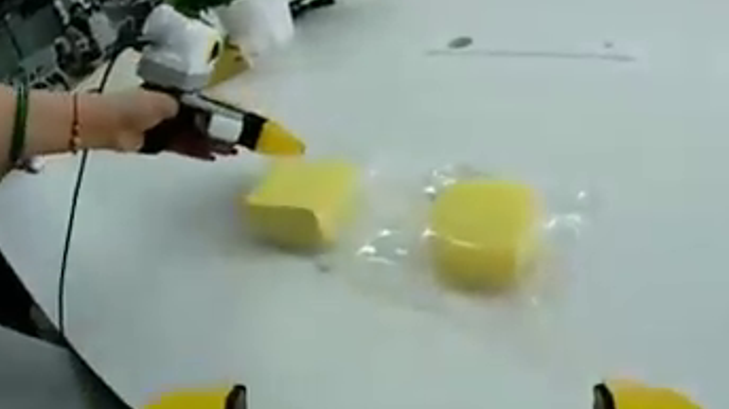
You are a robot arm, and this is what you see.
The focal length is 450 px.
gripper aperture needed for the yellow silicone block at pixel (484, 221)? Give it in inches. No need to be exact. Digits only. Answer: 3
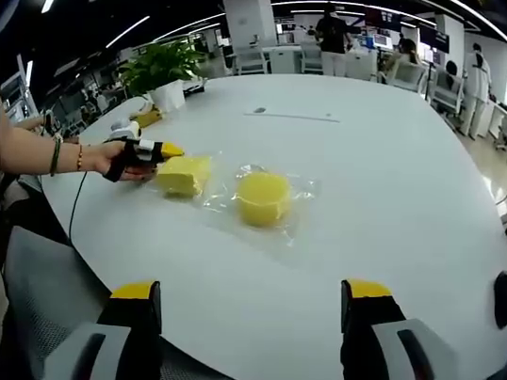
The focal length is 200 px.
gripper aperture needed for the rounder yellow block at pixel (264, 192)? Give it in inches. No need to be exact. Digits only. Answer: 3
